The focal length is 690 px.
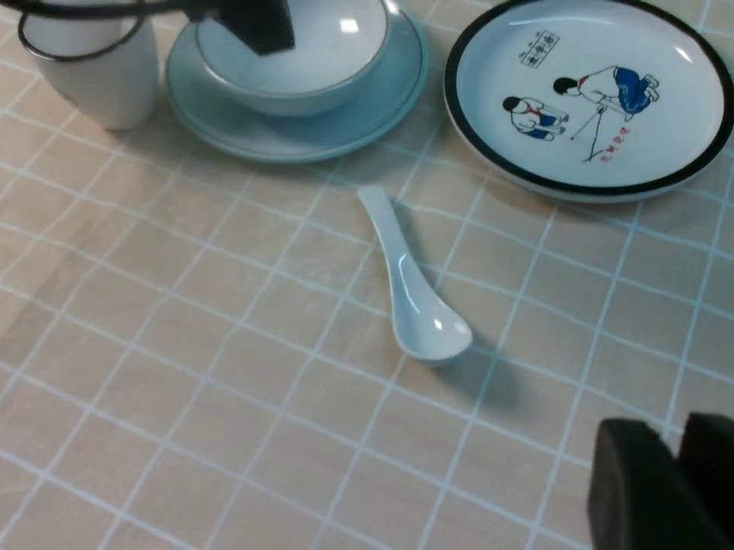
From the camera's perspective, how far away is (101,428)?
385mm

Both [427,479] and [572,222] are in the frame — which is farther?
[572,222]

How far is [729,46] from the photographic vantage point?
1.666 ft

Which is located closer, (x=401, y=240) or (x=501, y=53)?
(x=401, y=240)

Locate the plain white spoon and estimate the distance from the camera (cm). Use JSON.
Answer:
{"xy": [411, 295], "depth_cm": 41.2}

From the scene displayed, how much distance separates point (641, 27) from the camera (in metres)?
0.504

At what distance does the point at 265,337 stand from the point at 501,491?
159 mm

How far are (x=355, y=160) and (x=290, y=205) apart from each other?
0.055 metres

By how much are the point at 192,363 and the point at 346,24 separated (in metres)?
0.284

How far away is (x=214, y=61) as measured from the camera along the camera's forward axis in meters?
0.471

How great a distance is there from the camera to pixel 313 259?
1.419 ft

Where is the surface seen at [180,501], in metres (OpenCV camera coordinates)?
(-0.095, 0.117, 0.362)

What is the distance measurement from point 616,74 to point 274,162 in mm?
252

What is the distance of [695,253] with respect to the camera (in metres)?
0.418

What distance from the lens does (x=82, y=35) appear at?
0.471m

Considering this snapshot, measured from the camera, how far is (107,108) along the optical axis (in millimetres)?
465

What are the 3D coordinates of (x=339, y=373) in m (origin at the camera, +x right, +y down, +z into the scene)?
(-0.016, 0.056, 0.392)

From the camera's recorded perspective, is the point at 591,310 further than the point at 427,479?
Yes
